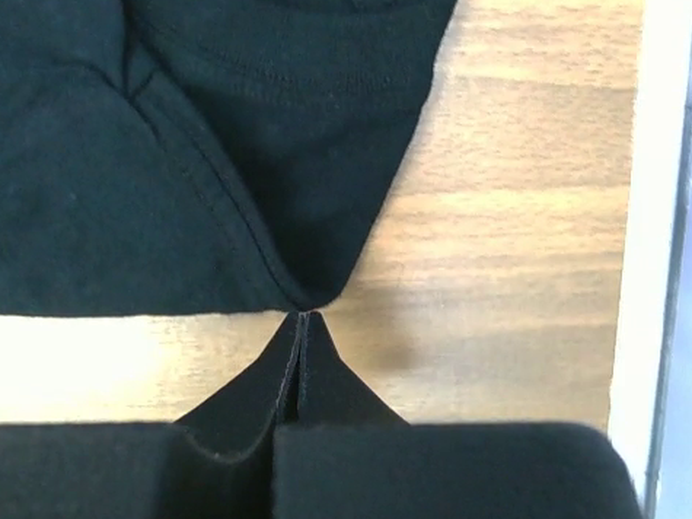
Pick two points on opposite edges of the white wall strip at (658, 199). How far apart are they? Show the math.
Physical span ≈ 1.4 cm
Endpoints: (630, 196), (676, 201)
Apparent span = √((676 - 630)² + (201 - 196)²) = 46 px
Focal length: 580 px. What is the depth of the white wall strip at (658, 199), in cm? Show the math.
Distance from the camera = focal length × physical span / apparent span = 580 × 1.4 / 46 = 17.7 cm
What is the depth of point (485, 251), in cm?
17.5
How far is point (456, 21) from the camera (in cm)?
16.2
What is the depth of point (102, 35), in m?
0.146
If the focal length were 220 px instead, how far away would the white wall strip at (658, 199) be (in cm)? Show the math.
Distance from the camera = focal length × physical span / apparent span = 220 × 1.4 / 46 = 6.7 cm
